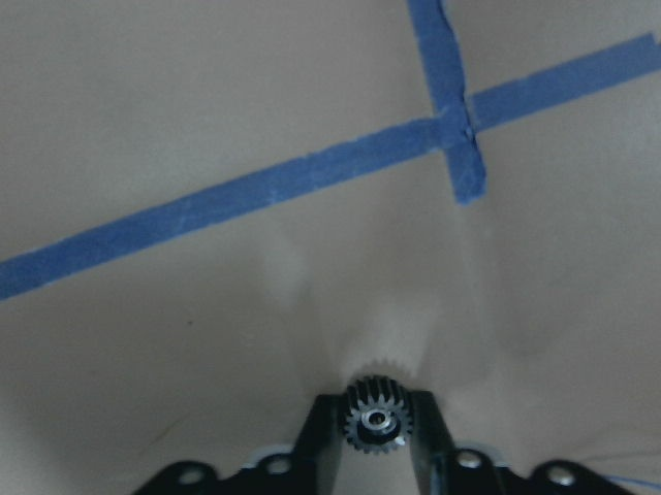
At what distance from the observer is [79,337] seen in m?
0.14

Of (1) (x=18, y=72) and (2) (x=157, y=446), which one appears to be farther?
(2) (x=157, y=446)

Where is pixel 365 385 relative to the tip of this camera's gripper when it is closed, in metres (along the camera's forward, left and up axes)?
(-0.012, 0.003, 0.015)

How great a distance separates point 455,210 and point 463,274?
0.02 m

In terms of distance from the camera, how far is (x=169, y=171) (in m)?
0.13

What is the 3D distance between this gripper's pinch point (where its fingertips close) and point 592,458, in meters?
0.08

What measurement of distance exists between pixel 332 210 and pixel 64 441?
11.2 centimetres

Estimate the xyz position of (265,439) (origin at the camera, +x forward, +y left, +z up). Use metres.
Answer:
(0.156, 0.022, -0.062)

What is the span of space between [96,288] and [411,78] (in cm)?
10.4

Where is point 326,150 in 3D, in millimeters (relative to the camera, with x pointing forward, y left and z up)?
(128, 2, 27)

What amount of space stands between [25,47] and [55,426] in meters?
0.11

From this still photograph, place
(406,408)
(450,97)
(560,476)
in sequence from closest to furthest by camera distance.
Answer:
(560,476) < (450,97) < (406,408)

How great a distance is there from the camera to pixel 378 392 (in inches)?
5.76

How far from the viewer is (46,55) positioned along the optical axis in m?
0.12

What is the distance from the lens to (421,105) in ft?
0.41

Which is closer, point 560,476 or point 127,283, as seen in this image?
point 560,476

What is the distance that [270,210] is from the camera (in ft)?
0.43

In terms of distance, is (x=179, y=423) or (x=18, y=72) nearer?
(x=18, y=72)

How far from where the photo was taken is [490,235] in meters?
0.14

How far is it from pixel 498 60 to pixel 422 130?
0.03 meters

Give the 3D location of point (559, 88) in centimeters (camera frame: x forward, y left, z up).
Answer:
(12.7, -6.0, 4.3)

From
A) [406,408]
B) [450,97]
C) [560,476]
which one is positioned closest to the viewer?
[560,476]

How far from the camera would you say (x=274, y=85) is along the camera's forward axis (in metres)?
0.12

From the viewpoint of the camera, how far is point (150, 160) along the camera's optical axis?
0.13 m

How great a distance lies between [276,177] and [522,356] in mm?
95

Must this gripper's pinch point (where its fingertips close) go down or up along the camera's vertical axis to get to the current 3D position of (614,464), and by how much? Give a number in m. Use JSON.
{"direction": "down", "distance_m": 0.019}

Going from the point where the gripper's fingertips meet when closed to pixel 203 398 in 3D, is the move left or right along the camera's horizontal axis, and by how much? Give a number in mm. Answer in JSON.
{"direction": "left", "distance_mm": 53}
